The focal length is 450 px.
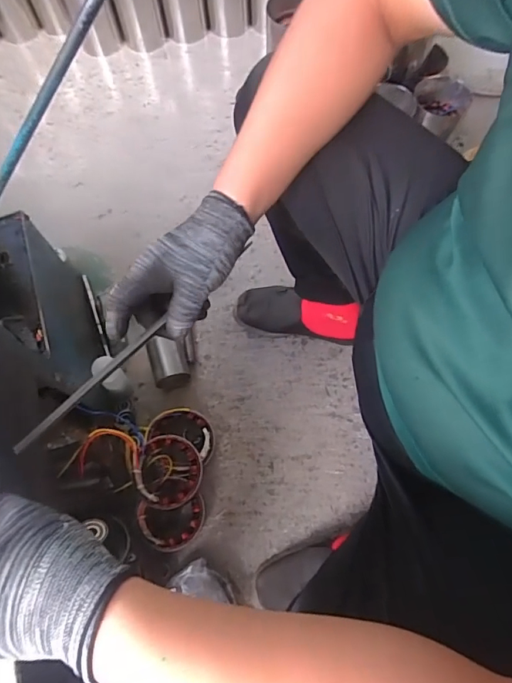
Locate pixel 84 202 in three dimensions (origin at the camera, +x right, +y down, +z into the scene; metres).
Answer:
(-0.406, -0.330, 1.056)

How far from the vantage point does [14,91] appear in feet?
4.00

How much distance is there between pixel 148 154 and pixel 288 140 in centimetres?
84.5

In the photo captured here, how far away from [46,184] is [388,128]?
918 mm

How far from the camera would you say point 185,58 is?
4.043 feet

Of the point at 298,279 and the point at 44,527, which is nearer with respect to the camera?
the point at 44,527

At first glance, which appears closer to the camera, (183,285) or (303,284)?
(183,285)

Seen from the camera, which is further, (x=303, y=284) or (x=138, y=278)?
(x=303, y=284)

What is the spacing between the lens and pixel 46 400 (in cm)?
69.1

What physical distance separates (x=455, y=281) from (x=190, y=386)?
2.064 ft

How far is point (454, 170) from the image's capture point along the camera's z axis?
1.680 feet

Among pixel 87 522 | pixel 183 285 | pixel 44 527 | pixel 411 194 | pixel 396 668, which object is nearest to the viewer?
pixel 396 668

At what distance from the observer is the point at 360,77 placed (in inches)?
15.74

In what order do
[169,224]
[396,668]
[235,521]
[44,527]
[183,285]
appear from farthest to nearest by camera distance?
[169,224] > [235,521] > [183,285] > [44,527] > [396,668]

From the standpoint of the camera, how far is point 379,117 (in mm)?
470

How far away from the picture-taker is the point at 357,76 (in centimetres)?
39.6

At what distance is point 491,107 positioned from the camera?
3.576 feet

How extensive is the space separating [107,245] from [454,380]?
2.829ft

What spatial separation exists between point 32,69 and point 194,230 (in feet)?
4.15

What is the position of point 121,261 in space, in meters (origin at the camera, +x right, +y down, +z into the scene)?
(-0.301, -0.179, 0.996)

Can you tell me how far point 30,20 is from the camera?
4.147ft

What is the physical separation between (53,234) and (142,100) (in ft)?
1.54

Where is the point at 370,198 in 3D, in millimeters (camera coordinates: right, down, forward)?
(131, -163, 511)
